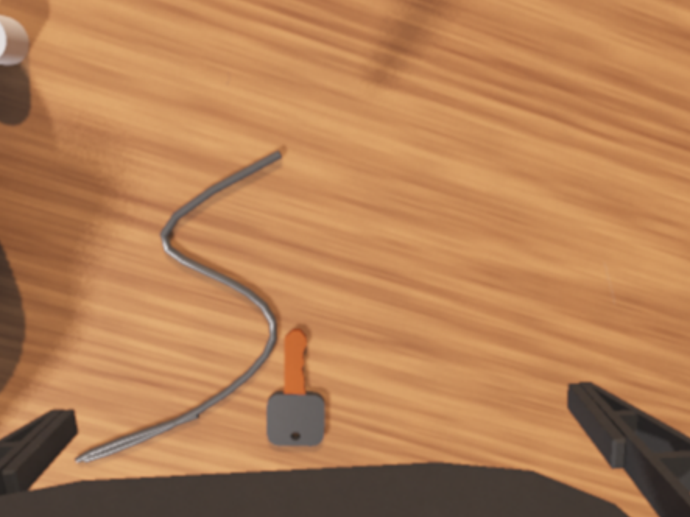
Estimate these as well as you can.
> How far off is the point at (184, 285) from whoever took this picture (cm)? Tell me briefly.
The camera is separated from the point at (184, 285) by 22.3 cm.
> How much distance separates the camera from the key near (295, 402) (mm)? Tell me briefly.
Measured from the camera, the key near (295, 402) is 232 mm away.
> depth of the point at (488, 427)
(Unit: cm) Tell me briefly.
From where the picture was taken, the point at (488, 427) is about 23.9 cm away.
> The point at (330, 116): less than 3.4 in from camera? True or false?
false
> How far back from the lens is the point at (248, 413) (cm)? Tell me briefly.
Along the camera's viewing axis, the point at (248, 413) is 23.7 cm out.
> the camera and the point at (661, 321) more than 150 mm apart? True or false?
true
